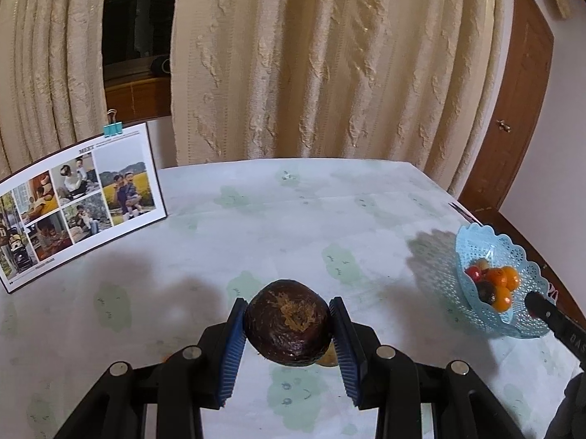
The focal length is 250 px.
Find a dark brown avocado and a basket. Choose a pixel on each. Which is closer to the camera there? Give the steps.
Dark brown avocado: at (287, 326), depth ≈ 9.7 cm
Basket: at (493, 240), depth ≈ 32.9 cm
Compare the depths: 9.7 < 32.9
Closer to the camera: dark brown avocado
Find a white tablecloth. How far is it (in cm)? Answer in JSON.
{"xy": [291, 215], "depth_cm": 37.3}
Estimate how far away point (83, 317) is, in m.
0.20
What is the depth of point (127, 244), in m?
0.29
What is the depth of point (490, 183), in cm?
148.3
